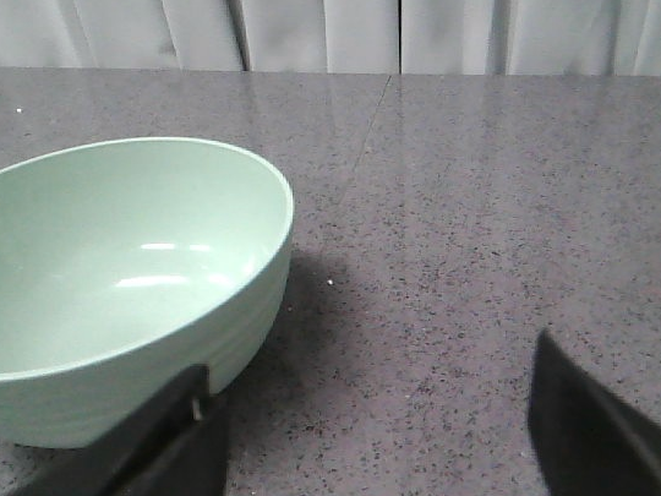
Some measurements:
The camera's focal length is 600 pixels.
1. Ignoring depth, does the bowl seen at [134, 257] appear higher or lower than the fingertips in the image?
The bowl seen at [134, 257] is higher in the image.
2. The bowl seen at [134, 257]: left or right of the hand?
Hmm, left.
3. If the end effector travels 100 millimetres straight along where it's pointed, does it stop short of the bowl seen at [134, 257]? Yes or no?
Yes.
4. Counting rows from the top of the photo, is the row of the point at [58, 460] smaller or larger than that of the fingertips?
The row number is larger for the point at [58, 460].
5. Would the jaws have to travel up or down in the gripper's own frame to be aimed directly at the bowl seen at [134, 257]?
Shift down.
